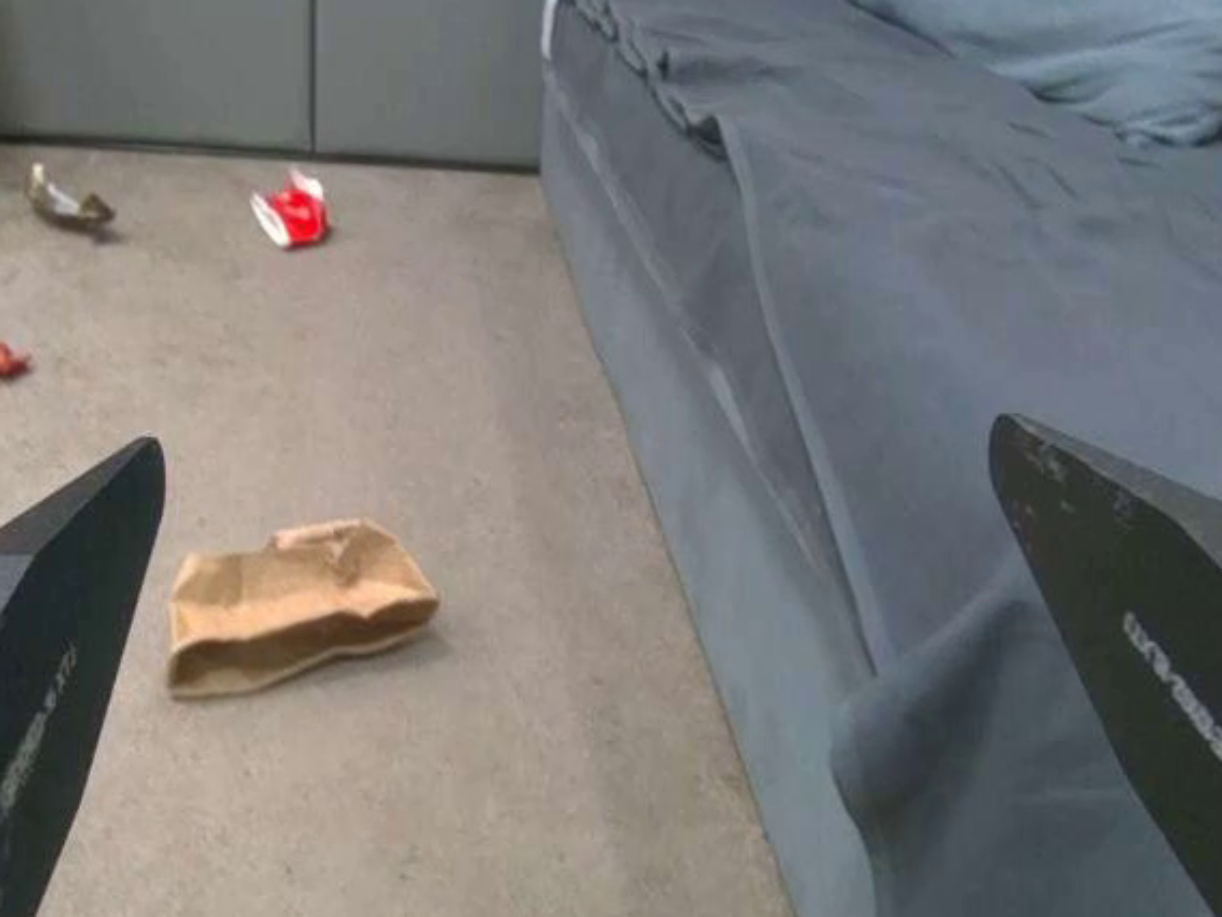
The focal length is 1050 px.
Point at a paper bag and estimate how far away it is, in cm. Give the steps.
Location: (295, 601)
Endpoints: (169, 639), (420, 570)
Apparent size = sqrt((420 - 169)**2 + (639 - 570)**2) = 260 px
Actual size ~ 20.3 cm
Depth = focal length * actual size / apparent size = 1050 * 20.3 / 260 = 82.0 cm
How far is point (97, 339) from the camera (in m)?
1.215
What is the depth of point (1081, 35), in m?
1.032
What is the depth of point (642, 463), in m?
1.080
